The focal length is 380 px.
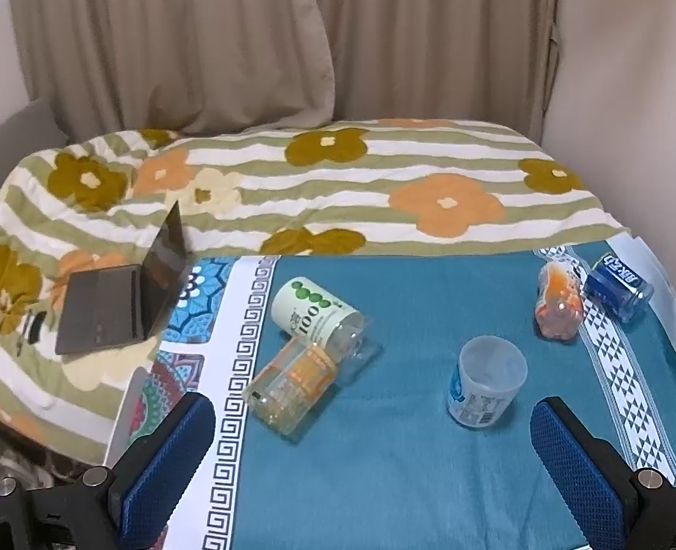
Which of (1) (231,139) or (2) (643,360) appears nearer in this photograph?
(2) (643,360)

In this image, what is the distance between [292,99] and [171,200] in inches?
24.40

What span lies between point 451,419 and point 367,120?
1384 mm

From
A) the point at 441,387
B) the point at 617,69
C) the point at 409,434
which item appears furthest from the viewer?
the point at 617,69

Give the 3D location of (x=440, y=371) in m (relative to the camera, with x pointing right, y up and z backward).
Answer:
(0.109, -0.103, -0.384)

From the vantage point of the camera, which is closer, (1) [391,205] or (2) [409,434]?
(2) [409,434]

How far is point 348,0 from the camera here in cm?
113.7

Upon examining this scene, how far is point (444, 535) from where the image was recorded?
0.840 ft

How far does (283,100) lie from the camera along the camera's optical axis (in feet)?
4.39

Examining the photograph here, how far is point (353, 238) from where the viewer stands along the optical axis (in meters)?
0.86

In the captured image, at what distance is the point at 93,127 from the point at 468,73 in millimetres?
1606

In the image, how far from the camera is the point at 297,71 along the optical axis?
124.1 cm

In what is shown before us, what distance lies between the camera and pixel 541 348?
0.39 metres

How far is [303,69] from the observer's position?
48.00 inches

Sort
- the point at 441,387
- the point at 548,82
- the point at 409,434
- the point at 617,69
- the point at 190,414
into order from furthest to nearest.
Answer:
the point at 548,82 > the point at 617,69 > the point at 441,387 > the point at 409,434 > the point at 190,414

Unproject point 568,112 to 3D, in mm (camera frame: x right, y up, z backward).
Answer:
(869, 643, -1161)

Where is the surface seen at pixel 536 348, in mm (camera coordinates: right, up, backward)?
(230, -85, -389)

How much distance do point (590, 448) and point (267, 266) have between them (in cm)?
48.2

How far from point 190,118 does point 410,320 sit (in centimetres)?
146.4

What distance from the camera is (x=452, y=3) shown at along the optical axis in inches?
44.10

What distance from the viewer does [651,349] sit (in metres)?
0.36

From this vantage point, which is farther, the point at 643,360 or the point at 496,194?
the point at 496,194

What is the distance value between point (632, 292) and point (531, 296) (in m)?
0.14
